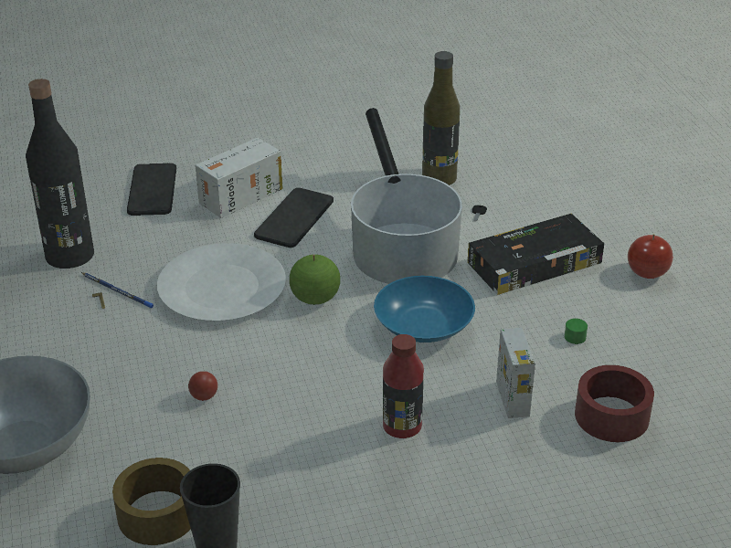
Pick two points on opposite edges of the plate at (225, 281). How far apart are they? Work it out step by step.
Physical span ≈ 19.2 cm
Edges: (157, 281), (284, 281)
Span in the image = 284 - 157 = 127 px
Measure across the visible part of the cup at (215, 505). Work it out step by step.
Physical span ≈ 6.1 cm
Edges: (185, 505), (238, 505)
Span in the image = 238 - 185 = 53 px
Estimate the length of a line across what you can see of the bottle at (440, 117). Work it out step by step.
Physical span ≈ 5.7 cm
Edges: (424, 117), (459, 118)
Span in the image = √((459 - 424)² + (118 - 117)²) = 35 px
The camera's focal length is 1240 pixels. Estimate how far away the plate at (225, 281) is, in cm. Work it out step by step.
Depth = focal length × physical span / span in the image = 1240 × 19.2 / 127 = 187.5 cm
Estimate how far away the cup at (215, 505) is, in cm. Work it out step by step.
Depth = focal length × physical span / span in the image = 1240 × 6.1 / 53 = 142.7 cm
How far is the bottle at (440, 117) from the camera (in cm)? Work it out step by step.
Depth = focal length × physical span / span in the image = 1240 × 5.7 / 35 = 201.9 cm
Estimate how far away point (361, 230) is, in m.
1.871
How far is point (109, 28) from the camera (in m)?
2.606
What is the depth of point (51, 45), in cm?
254.5
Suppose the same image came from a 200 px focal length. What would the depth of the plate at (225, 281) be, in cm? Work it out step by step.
Depth = focal length × physical span / span in the image = 200 × 19.2 / 127 = 30.2 cm
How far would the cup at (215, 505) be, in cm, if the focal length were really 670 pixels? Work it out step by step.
Depth = focal length × physical span / span in the image = 670 × 6.1 / 53 = 77.1 cm
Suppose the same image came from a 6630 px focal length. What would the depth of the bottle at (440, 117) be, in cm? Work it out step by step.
Depth = focal length × physical span / span in the image = 6630 × 5.7 / 35 = 1079.7 cm
